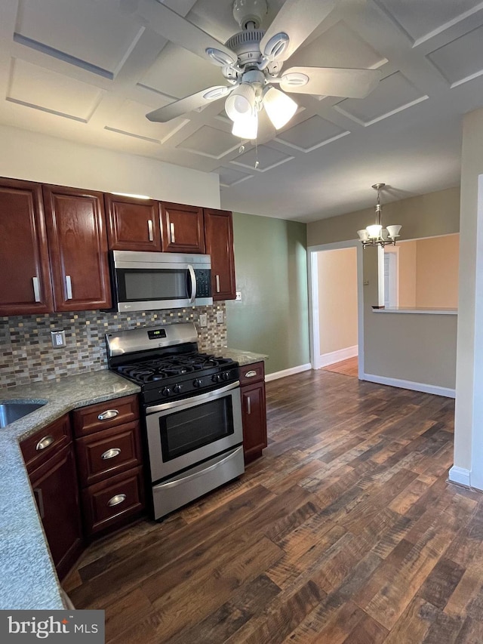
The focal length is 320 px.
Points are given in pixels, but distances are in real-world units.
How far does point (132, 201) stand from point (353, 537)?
8.77ft

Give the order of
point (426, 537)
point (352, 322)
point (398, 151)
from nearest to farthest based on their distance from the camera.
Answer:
point (426, 537), point (398, 151), point (352, 322)

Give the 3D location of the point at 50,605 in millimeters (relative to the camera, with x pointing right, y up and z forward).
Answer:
(-351, -521, 584)

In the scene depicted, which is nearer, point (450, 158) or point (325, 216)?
point (450, 158)

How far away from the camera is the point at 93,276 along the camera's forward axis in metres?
2.20

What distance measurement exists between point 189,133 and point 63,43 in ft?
3.00

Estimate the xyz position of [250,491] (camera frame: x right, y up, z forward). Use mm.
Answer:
(65, -1277, 2395)

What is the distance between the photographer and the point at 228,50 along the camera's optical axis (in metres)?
1.19

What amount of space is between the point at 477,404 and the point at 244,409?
1.69 m

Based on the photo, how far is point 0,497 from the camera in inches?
36.4

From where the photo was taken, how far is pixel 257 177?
3.18m

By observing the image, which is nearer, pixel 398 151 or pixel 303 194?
pixel 398 151

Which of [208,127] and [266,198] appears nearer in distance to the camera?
[208,127]

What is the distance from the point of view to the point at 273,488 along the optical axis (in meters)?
2.41

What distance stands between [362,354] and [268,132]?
146 inches

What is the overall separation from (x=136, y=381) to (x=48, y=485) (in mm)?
716

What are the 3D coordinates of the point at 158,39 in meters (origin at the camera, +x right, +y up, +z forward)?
(-0.36, 1.25, 1.41)

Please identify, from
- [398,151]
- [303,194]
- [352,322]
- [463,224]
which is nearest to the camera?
[463,224]

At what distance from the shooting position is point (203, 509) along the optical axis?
7.35 ft

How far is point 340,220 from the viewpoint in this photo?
5004mm

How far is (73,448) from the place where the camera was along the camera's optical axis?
71.7 inches

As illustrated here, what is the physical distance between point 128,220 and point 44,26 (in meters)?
1.11

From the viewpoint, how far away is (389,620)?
56.6 inches
